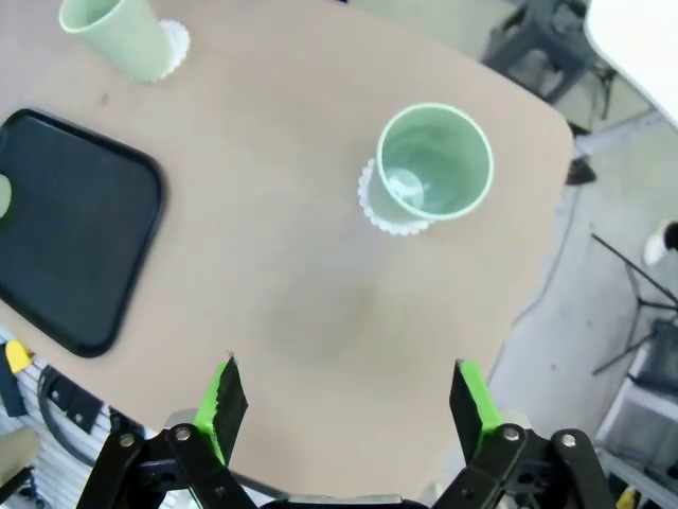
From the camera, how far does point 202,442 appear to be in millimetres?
89

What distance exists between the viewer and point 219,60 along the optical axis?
0.406 m

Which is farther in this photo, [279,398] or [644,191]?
[644,191]

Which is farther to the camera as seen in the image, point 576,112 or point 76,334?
point 576,112

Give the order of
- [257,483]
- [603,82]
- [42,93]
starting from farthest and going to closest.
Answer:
1. [603,82]
2. [257,483]
3. [42,93]

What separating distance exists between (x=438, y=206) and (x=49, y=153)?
49.4 centimetres

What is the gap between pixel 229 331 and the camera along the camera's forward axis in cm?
41.3

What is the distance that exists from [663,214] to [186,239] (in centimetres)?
187.0

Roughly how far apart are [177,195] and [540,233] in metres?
0.434

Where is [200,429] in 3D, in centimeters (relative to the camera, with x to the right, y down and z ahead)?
(-4.0, 4.6, 9.6)

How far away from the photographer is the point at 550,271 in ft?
4.214

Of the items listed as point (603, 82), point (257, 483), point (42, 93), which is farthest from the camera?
point (603, 82)

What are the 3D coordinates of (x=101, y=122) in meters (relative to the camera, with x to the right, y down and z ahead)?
(-0.311, -0.182, 0.399)

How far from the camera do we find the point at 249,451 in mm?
419

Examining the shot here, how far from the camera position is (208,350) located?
41.3 centimetres

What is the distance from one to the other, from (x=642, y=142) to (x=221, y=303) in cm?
182.2

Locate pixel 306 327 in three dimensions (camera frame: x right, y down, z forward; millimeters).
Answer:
(-42, 68, 418)

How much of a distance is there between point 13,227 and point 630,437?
217.4 centimetres

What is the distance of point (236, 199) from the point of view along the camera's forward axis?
1.346 feet

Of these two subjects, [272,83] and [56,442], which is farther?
[56,442]

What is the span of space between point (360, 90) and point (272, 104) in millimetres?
103

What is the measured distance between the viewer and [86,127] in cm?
39.8

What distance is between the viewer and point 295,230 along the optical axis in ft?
1.359
